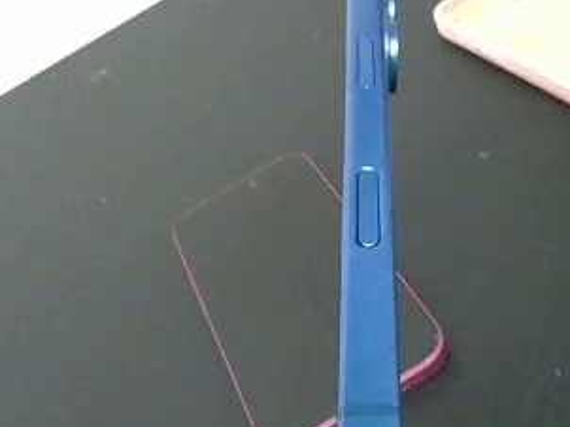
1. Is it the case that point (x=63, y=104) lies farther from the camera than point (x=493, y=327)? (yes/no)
yes
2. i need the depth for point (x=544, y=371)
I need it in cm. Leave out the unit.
22.3
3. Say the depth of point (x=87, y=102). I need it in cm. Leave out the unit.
51.4
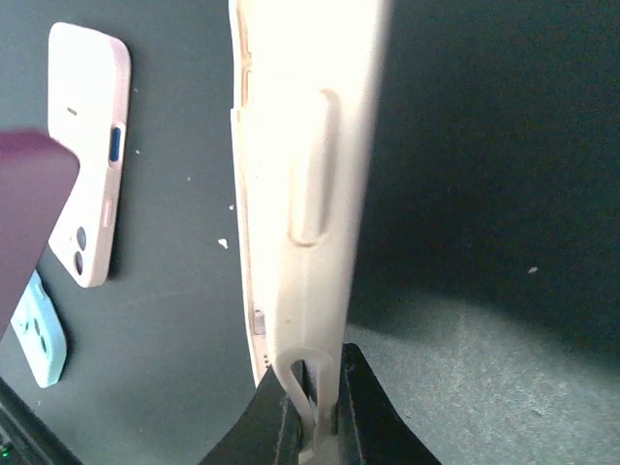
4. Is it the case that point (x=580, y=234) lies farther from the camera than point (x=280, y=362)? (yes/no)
yes
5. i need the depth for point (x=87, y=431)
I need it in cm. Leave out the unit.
30.9
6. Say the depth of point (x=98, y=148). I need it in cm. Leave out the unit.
21.0
